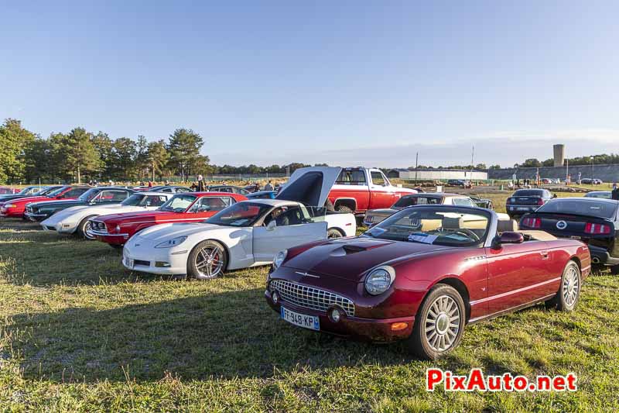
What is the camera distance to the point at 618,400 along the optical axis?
11.3 ft

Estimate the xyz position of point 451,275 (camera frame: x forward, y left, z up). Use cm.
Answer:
(426, -131, -63)

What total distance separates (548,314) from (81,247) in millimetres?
10128

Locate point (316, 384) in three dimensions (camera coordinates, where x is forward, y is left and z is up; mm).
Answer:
(3664, -52, -1411)

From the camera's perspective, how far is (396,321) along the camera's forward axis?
3887 millimetres

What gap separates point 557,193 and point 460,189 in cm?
1623

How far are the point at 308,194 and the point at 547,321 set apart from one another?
24.2 ft

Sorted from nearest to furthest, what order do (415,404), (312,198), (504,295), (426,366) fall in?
(415,404), (426,366), (504,295), (312,198)

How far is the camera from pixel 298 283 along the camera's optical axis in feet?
14.1

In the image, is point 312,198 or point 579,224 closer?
point 579,224

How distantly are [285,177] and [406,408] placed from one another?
2901 inches

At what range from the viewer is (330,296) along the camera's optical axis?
13.2ft

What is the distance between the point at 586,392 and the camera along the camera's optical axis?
357 cm

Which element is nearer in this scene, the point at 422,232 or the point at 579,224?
the point at 422,232

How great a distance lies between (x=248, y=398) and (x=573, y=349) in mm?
3195

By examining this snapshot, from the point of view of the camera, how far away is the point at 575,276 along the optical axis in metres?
6.04

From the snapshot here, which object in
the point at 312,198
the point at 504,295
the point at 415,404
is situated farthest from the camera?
the point at 312,198

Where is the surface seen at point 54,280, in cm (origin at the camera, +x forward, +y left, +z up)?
(757, 418, -122)

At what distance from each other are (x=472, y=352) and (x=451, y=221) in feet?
5.06

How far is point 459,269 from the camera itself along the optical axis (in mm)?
4359

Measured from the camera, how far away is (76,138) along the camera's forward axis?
76688 millimetres

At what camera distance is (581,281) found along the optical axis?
6.17 meters

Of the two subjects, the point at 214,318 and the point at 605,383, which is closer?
the point at 605,383
